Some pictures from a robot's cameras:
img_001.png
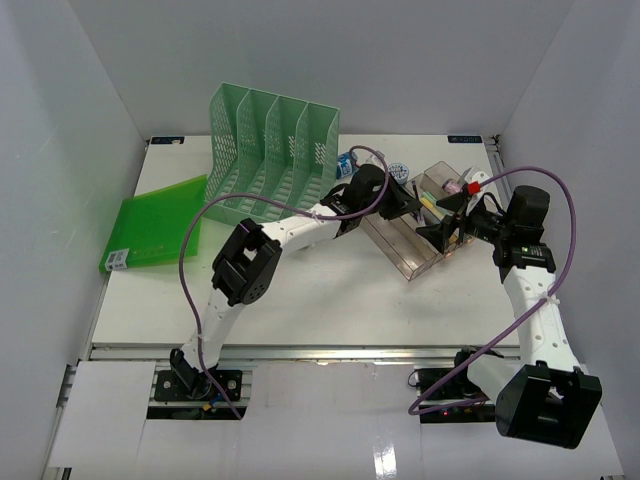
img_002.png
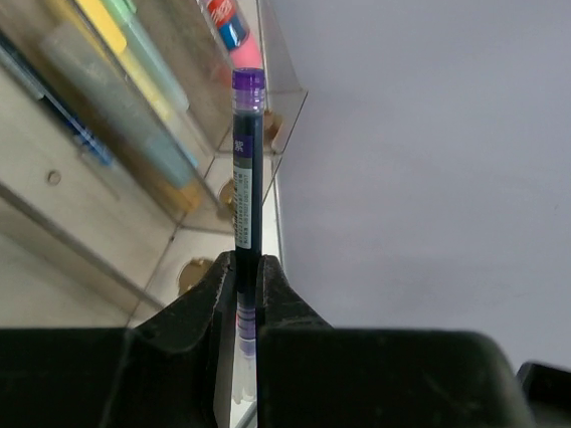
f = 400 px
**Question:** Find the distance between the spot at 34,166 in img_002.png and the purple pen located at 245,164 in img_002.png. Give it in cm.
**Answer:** Estimated: 15.0 centimeters.

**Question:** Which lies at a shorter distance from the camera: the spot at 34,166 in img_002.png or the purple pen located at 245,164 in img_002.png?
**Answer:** The purple pen located at 245,164 in img_002.png.

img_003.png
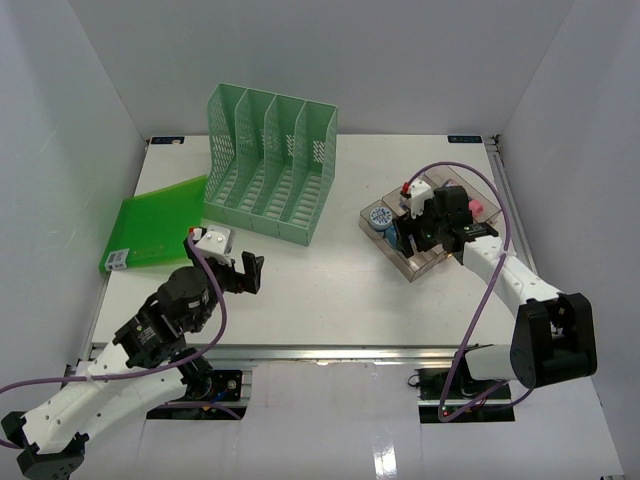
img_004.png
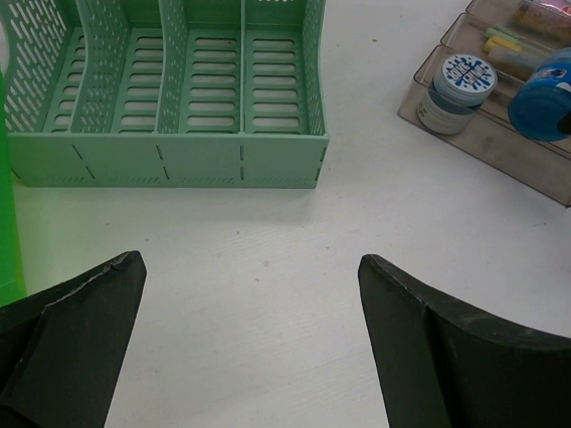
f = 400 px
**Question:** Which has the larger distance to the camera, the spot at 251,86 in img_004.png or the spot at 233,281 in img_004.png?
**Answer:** The farther one is the spot at 251,86 in img_004.png.

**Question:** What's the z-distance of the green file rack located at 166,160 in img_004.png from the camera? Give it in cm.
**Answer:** Around 38.6 centimeters.

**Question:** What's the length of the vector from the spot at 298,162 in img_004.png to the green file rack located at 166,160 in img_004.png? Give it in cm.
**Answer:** Somewhere around 13.1 centimeters.

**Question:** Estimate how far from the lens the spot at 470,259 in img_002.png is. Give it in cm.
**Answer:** Depth: 48.2 centimeters.

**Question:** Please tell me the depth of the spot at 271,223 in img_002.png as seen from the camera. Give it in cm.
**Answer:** The spot at 271,223 in img_002.png sits about 48.6 centimeters away.

